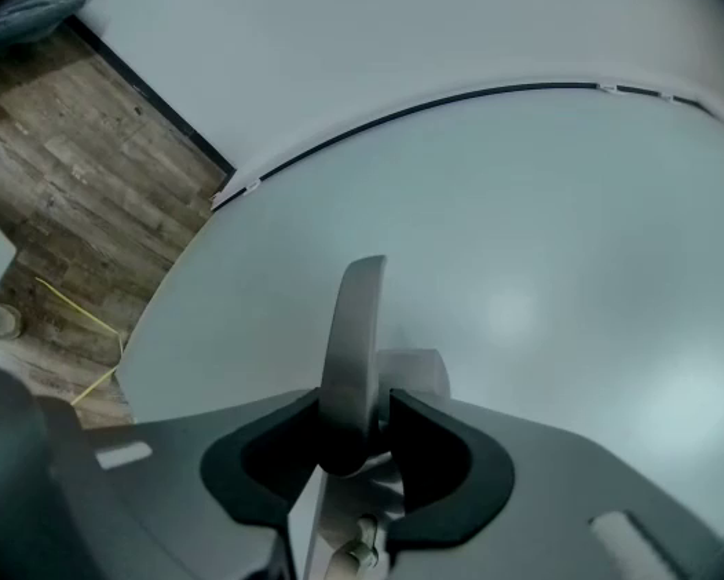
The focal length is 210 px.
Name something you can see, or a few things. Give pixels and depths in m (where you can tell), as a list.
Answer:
- handle (358, 329)
- floor (55, 150)
- door (548, 262): 0.205 m

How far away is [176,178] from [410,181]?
1.025 meters

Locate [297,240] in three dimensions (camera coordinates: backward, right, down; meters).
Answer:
(-0.453, -0.145, -0.113)

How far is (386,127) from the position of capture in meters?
0.521

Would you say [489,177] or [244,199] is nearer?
[489,177]

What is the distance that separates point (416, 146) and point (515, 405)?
51.1 centimetres

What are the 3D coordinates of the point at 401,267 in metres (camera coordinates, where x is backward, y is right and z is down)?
(-0.295, 0.056, -0.032)

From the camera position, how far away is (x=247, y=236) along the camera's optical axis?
1.947ft

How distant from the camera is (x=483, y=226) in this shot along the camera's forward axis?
26.5cm

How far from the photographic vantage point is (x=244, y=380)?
13.29 inches

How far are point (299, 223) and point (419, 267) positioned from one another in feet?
1.094

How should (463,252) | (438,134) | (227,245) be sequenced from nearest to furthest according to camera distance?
(463,252) → (438,134) → (227,245)

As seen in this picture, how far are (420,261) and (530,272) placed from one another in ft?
0.470

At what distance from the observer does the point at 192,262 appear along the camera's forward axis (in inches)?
29.31

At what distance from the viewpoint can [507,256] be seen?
233mm

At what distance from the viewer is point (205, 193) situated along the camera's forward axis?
83.0 cm

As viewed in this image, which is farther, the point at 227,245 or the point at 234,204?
the point at 234,204

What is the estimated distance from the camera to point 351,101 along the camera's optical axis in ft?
1.916
